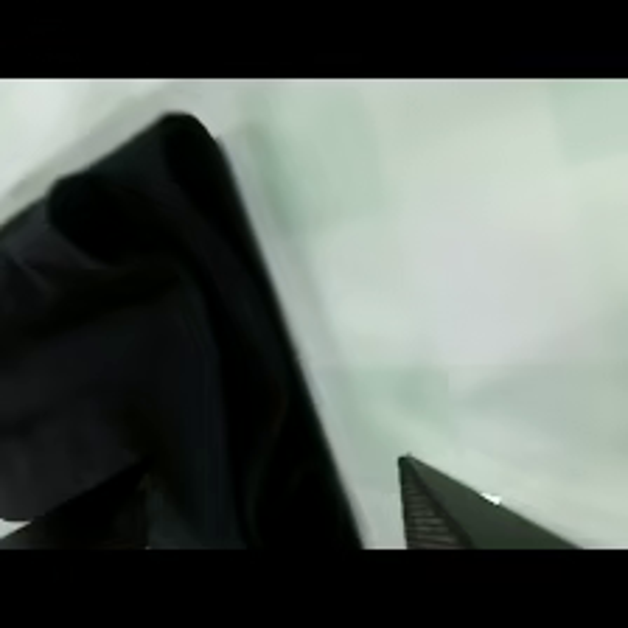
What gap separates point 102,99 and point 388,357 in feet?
0.424

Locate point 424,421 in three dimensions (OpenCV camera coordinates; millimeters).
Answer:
(44, 21, 185)

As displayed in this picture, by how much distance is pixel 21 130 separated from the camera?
0.259 m

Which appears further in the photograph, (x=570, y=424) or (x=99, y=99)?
(x=99, y=99)

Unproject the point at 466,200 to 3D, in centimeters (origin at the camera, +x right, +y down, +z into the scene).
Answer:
(4.3, -3.3, 14.4)

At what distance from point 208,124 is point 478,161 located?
84mm

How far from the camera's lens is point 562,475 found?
6.32 inches

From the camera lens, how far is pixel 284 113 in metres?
0.167

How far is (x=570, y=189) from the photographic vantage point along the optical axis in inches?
5.02

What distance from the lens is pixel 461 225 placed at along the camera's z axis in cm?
14.8

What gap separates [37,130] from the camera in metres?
0.251

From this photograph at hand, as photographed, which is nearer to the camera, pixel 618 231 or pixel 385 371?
pixel 618 231

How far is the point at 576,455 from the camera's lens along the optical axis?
0.155 metres

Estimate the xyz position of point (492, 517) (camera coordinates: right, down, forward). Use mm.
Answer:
(51, 39, 148)

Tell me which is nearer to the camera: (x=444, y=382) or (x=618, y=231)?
(x=618, y=231)

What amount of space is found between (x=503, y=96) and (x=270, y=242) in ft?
0.267

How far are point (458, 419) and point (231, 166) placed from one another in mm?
97

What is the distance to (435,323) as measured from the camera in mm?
165

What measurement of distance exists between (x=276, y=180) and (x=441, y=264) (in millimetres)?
53

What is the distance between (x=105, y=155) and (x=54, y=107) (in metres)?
0.030

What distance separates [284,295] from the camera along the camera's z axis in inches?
7.86
